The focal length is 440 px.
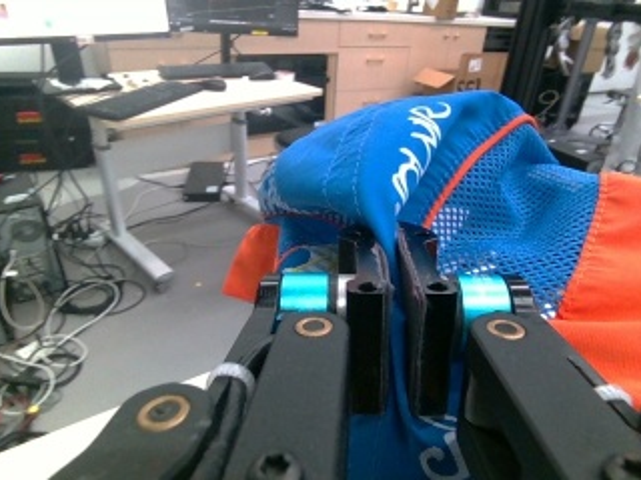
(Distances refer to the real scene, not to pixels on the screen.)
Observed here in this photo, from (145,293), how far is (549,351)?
64.64 inches

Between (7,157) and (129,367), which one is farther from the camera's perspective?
(7,157)

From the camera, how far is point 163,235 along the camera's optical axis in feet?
6.237

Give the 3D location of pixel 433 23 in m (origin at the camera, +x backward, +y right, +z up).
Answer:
(-2.902, 0.772, 1.476)

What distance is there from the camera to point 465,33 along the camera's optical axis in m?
3.060

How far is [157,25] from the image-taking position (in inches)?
56.39

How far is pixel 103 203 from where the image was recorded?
2.071 meters

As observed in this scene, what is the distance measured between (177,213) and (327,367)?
2122mm

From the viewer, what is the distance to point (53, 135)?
2350 millimetres

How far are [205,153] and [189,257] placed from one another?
472 mm

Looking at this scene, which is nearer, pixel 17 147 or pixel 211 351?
pixel 211 351

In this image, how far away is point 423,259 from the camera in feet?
0.304

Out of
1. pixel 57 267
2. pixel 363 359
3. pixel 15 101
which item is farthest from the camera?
pixel 15 101

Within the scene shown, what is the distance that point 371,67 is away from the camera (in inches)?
111.48

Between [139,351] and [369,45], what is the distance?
2.290 meters

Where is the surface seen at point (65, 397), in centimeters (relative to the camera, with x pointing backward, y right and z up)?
(-117.7, -67.2, -41.5)

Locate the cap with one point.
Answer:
(519, 189)

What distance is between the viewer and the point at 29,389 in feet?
3.855
